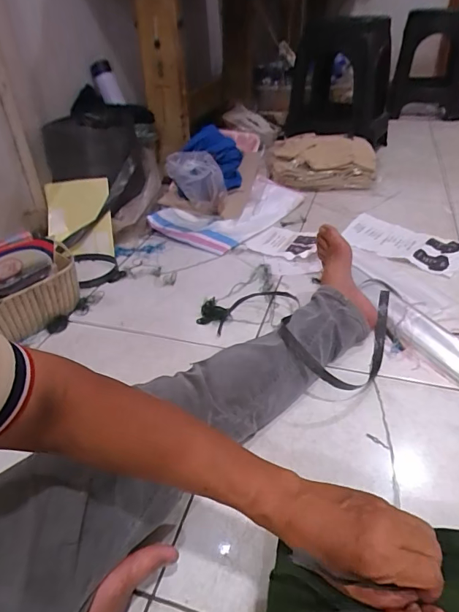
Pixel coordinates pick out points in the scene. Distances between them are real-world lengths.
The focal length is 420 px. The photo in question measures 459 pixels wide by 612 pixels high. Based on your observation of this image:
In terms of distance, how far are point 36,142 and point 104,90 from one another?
37.1cm

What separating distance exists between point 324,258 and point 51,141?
76.9 centimetres

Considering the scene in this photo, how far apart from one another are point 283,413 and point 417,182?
101.7 centimetres

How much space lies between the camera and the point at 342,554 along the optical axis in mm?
311

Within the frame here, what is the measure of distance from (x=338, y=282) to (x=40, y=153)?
0.84 m

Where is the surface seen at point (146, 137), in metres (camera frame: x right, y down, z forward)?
(-0.252, -0.512, 1.264)

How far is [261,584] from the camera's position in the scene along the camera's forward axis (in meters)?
0.45

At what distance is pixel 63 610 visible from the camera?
0.35 meters

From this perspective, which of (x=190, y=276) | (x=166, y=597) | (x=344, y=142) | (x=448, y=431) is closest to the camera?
(x=166, y=597)

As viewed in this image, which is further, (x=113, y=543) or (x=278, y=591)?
(x=113, y=543)

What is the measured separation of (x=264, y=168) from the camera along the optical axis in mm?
1332

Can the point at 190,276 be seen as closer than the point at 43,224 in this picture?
Yes

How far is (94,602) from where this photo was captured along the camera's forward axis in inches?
15.16

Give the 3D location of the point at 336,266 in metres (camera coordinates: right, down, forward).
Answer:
(0.206, -0.075, 0.802)

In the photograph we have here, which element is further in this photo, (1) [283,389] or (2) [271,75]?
(2) [271,75]

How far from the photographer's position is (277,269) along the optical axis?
98.0 centimetres

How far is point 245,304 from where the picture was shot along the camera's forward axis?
2.873 feet

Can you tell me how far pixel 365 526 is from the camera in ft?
1.03

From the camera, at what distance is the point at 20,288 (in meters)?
0.77

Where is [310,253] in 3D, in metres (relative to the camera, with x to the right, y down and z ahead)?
(0.196, -0.126, 1.001)

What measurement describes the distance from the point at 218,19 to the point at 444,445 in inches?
88.47

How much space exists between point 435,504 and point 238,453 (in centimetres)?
31.3

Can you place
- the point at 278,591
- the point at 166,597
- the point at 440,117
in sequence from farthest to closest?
the point at 440,117, the point at 166,597, the point at 278,591
